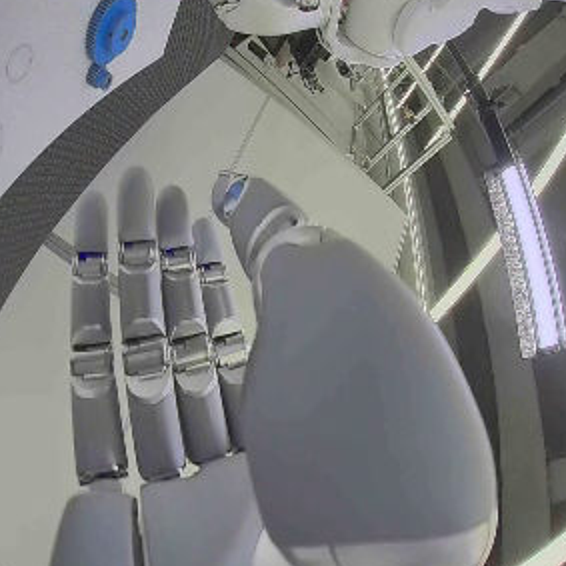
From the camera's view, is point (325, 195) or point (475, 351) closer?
point (325, 195)

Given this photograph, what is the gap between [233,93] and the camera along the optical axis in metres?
1.26

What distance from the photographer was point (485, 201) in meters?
2.17

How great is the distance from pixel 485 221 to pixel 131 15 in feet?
9.37

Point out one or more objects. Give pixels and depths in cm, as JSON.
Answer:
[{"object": "gear", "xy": [111, 15], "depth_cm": 16.7}]

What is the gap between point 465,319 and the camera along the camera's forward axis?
7.374 feet

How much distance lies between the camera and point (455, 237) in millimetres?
2413

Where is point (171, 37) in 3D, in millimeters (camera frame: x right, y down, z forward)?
(-172, -308, 336)

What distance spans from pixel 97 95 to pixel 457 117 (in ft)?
11.66

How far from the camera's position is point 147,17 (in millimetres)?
239

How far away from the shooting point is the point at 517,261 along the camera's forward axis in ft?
1.63

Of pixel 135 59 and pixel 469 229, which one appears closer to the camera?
pixel 135 59

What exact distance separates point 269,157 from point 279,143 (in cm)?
7.7

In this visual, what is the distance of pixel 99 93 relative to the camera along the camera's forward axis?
0.803 ft

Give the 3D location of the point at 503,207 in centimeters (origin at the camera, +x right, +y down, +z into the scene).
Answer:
(54.1, -15.3, 53.2)

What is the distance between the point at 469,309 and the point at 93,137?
110.95 inches

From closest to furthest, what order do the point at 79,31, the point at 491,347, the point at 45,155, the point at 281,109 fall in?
the point at 79,31
the point at 45,155
the point at 281,109
the point at 491,347

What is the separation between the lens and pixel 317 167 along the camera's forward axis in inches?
50.96
